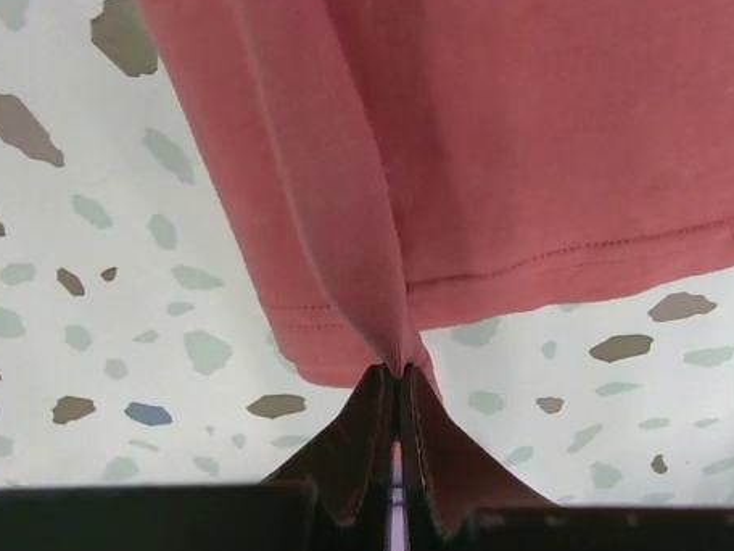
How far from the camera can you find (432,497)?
74mm

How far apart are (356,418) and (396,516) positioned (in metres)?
0.018

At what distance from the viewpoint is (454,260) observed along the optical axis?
0.594 ft

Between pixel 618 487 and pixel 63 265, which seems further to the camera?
pixel 618 487

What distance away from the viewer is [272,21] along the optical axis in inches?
5.27

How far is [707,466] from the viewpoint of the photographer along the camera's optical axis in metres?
0.247

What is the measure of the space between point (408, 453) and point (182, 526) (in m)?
0.063

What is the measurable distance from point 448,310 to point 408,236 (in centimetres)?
3.0

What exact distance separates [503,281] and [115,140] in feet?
0.365

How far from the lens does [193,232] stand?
0.177 m

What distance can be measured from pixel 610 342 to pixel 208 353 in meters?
0.132

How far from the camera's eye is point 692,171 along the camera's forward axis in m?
0.164

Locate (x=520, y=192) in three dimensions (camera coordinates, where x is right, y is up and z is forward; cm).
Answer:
(4.1, 2.2, 16.8)

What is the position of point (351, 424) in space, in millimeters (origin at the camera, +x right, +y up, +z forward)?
(-2, -24, 104)

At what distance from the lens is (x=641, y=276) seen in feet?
0.609

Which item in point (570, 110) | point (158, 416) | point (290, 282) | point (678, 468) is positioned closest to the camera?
point (570, 110)

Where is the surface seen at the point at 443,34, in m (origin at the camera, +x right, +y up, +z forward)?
(0.017, 0.054, 0.143)

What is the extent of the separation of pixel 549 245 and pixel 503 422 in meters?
0.081

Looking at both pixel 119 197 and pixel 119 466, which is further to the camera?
pixel 119 466

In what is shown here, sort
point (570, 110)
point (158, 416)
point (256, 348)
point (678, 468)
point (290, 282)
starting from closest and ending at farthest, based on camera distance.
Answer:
point (570, 110) < point (290, 282) < point (256, 348) < point (158, 416) < point (678, 468)

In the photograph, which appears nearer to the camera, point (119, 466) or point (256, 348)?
point (256, 348)

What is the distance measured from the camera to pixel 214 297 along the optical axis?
192 millimetres

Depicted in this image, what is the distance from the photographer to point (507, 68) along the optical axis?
14.8 centimetres
